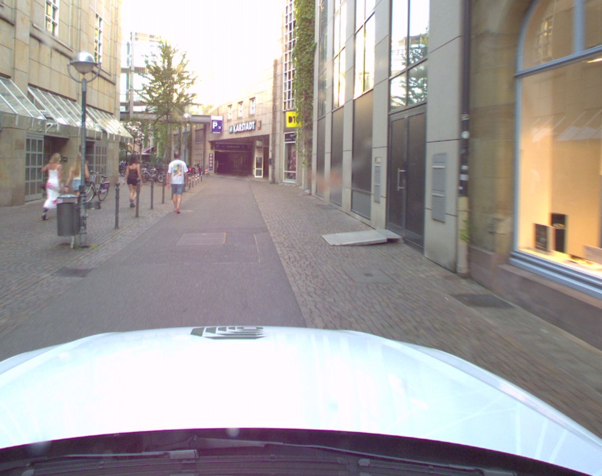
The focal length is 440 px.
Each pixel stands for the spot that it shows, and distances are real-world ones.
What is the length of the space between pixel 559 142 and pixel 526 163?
0.70 meters

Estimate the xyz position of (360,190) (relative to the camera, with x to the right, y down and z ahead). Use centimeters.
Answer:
(139, -122, 1152)

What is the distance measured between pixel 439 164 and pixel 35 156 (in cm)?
1335

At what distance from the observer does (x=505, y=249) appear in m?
5.87

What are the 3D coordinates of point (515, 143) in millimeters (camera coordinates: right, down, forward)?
(2452, -1138, 5639)

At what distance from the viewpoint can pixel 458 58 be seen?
242 inches

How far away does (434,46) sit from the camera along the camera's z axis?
22.3 feet

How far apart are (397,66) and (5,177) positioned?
37.0 feet

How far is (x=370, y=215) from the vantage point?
10.4 metres

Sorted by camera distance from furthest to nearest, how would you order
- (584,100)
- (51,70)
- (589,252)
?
(51,70), (584,100), (589,252)

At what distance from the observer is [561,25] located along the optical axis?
585cm

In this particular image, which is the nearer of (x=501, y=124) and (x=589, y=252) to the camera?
(x=589, y=252)

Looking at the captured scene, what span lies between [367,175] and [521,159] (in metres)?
5.20

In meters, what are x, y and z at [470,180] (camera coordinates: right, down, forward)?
(2.16, -0.80, 6.28)

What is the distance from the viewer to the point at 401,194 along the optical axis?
8.51m

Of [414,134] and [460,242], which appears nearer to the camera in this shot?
[460,242]

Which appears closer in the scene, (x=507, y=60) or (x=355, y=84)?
(x=507, y=60)

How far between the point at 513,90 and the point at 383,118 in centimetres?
391

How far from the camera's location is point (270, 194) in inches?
763

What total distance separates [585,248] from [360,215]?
553cm

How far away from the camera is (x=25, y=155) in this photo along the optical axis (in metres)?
12.6

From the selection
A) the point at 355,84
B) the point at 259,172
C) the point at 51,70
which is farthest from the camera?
the point at 259,172

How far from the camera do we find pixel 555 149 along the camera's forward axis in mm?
6130
